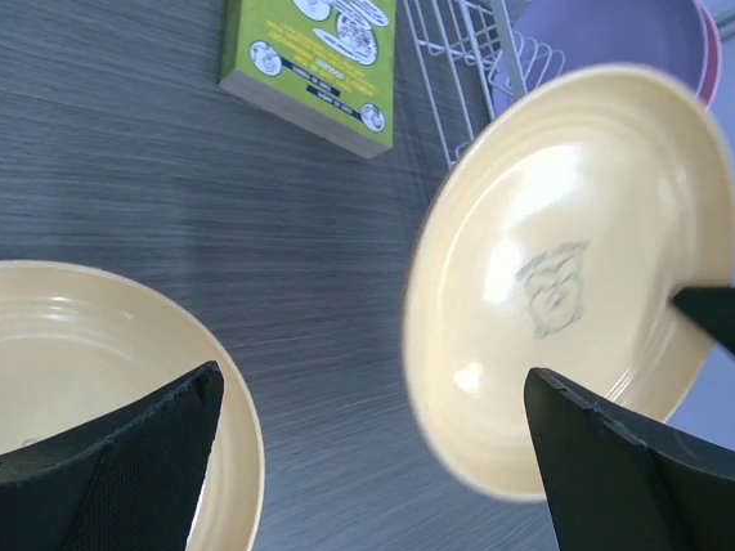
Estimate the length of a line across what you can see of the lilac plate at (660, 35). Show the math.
Actual size ≈ 16.5 cm
Edge pixels: (525, 46), (707, 46)
Apparent size = 707 - 525 = 182 px
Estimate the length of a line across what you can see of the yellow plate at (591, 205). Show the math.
Actual size ≈ 19.3 cm
Edge pixels: (500, 498), (635, 68)
Apparent size = √((635 - 500)² + (498 - 68)²) = 451 px
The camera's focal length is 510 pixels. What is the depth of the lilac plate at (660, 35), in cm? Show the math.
Depth = focal length · actual size / apparent size = 510 · 16.5 / 182 = 46.2 cm
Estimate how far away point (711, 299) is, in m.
0.263
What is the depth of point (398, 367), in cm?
39.4
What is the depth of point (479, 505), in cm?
43.8
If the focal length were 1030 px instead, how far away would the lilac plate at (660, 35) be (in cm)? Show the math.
Depth = focal length · actual size / apparent size = 1030 · 16.5 / 182 = 93.4 cm
